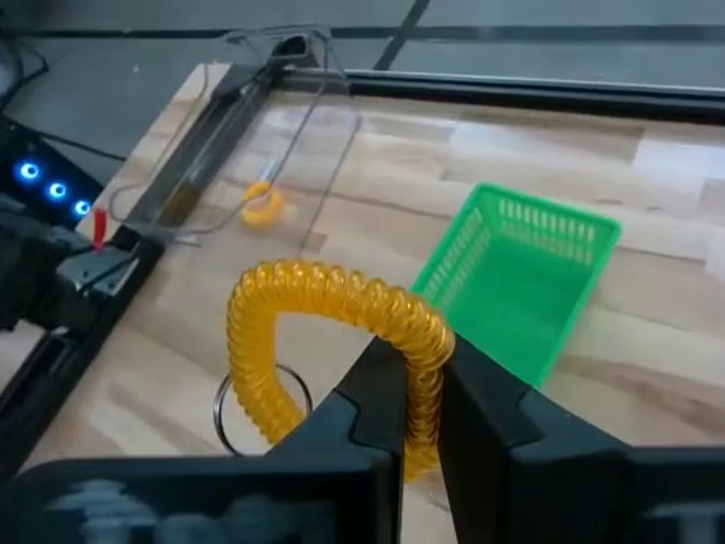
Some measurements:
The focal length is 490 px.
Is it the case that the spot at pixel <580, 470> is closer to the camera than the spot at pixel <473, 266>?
yes
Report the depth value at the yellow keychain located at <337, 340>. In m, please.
It's roughly 0.434 meters from the lens.
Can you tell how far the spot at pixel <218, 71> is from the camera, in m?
Approximately 0.730 meters.
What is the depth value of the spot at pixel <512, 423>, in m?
Estimated at 0.064 meters.
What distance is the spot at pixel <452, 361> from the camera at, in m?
0.086 meters, roughly.
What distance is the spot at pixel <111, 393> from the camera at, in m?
The camera is 0.509 meters from the spot at pixel <111, 393>.
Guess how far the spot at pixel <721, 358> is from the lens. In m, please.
The camera is 0.314 meters from the spot at pixel <721, 358>.
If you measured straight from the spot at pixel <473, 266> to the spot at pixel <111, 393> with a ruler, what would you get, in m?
That's roughly 0.386 meters.
